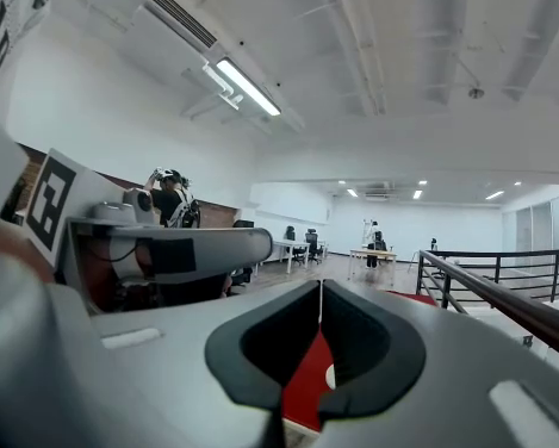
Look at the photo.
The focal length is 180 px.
Can you tell if pixel [216, 148] is more than 600 centimetres away from the camera? Reply YES or NO.
NO.

Can you tell if pixel [471, 123] is more than 100 centimetres away from the camera? Reply YES or NO.
YES.

Can you tell if pixel [340, 235] is more than 900 centimetres away from the camera? Reply YES or NO.
NO.

Can you tell if pixel [308, 165] is more than 400 centimetres away from the camera? Reply YES or NO.
NO.

Can you tell if pixel [458, 135] is more than 400 centimetres away from the camera? Reply YES or NO.
NO.

Can you tell if pixel [173, 126] is more than 100 centimetres away from the camera? Reply YES or NO.
YES.

